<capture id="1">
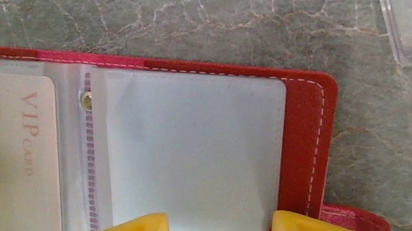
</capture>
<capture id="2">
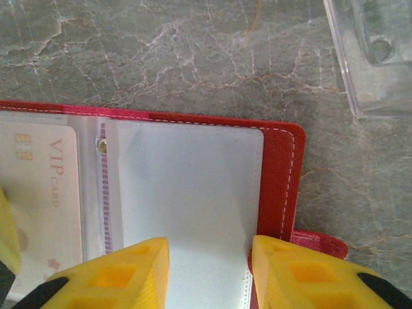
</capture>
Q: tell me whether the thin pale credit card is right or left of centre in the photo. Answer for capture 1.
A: Left
